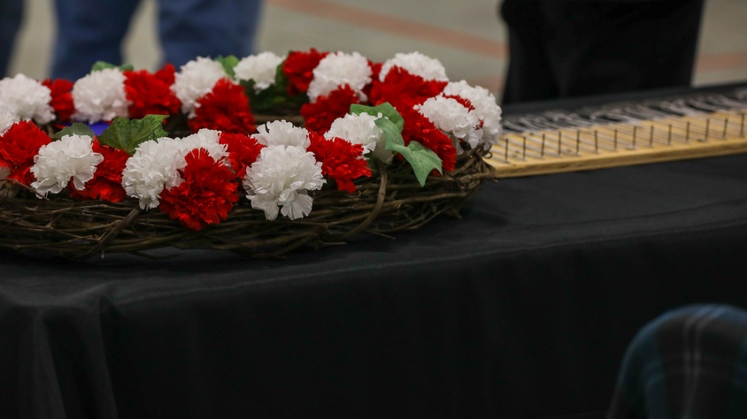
Q: depth from camera for the white carnation at [283, 181]
Answer in feet. Format: JSON
A: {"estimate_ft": 5.6}
Q: camera to the red carnation at [202, 192] distance pls
Answer in feet. Format: JSON
A: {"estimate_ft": 5.6}
Q: Given 10 ft, is the grapevine wreath frame nearer the camera than that? Format: JSON
A: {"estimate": true}
Q: Under 2 ft from the camera, the floral wreath? Format: JSON
A: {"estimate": false}
Q: Taking 2 ft as the threshold, is the woven twig base beyond it from the camera? Format: JSON
A: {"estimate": true}
